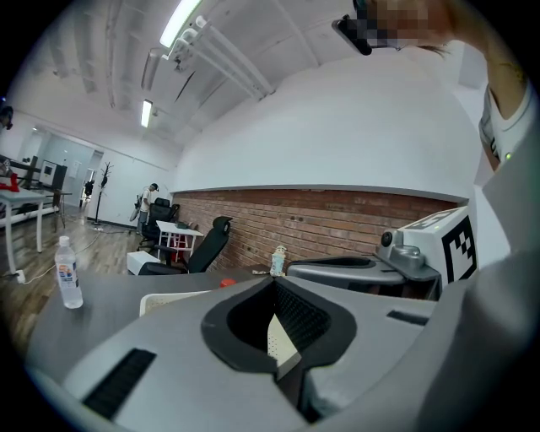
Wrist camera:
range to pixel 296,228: 97 cm
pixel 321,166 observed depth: 80 cm
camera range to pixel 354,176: 67 cm
